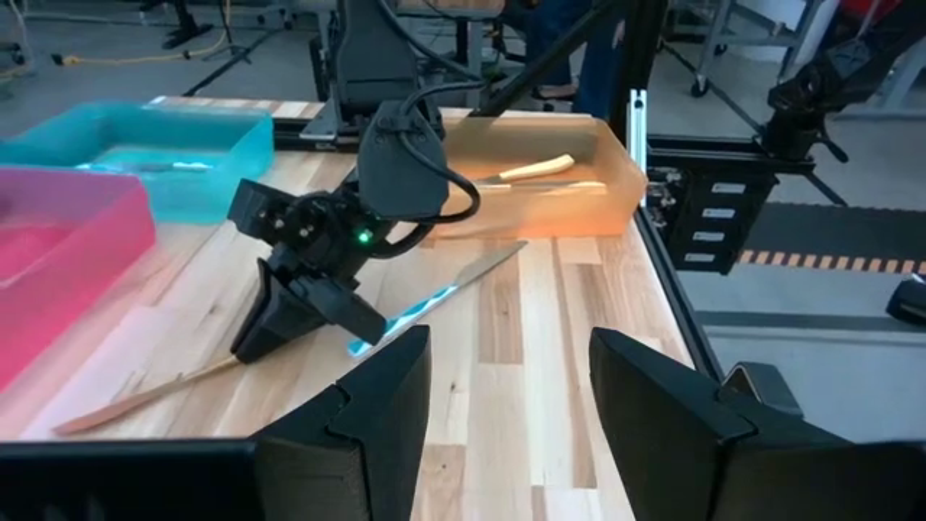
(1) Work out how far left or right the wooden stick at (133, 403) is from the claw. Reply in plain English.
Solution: The arm's lateral step to align the jaws with the wooden stick at (133, 403) is 26.0 cm left.
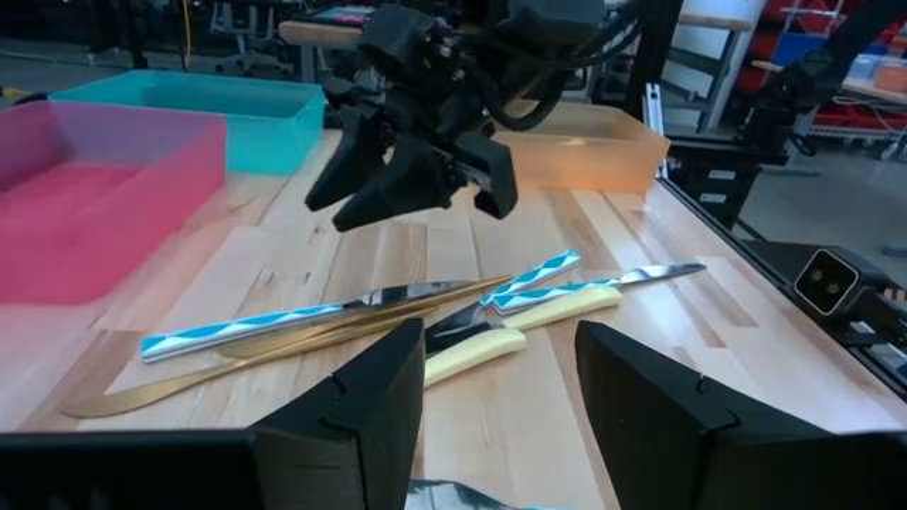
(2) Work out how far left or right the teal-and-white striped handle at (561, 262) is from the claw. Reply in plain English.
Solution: The arm's lateral step to align the jaws with the teal-and-white striped handle at (561, 262) is 7.8 cm right.
